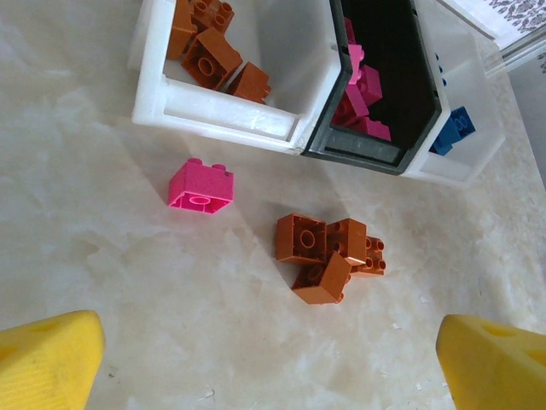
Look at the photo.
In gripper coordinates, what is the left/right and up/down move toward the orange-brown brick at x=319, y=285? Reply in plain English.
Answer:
The alignment correction needed for the orange-brown brick at x=319, y=285 in the end effector's frame is 3.3 centimeters right and 7.4 centimeters down.
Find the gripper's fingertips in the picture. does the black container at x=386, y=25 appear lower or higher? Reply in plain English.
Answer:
In the picture, the black container at x=386, y=25 appears higher than the gripper's fingertips.
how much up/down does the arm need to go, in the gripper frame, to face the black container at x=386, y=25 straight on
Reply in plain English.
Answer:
Seen from the wrist camera, the black container sits off the gripper axis vertically, at 9.0 centimeters up.
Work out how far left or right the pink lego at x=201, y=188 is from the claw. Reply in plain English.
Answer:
The lateral shift required before the jaws line up with the pink lego at x=201, y=188 is 4.0 centimeters left.
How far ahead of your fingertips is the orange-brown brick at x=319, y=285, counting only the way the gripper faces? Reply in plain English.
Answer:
Measured along the approach axis, the fingertips are short of the orange-brown brick at x=319, y=285 by 11.0 centimeters.
